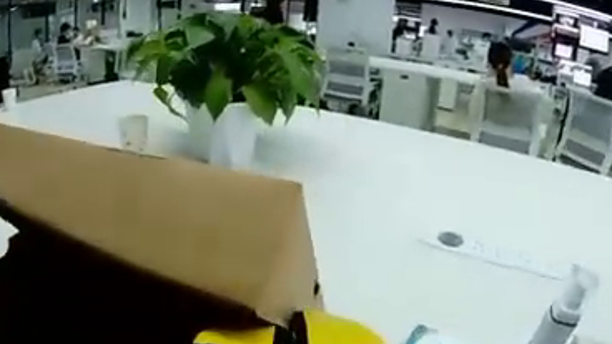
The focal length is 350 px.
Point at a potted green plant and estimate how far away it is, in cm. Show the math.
Pixel: (236, 68)
Endpoints: (189, 17), (272, 120)
Size in the image = √((272 - 189)² + (120 - 17)²) = 132 px
True size ≈ 23.4 cm
Distance from the camera = focal length · true size / size in the image = 350 · 23.4 / 132 = 62.0 cm
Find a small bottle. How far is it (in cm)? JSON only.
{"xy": [559, 323], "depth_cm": 19.5}
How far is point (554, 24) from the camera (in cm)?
240.1
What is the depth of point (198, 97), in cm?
61.3
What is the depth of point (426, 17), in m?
5.48
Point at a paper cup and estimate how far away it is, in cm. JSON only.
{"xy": [130, 127], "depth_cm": 67.3}
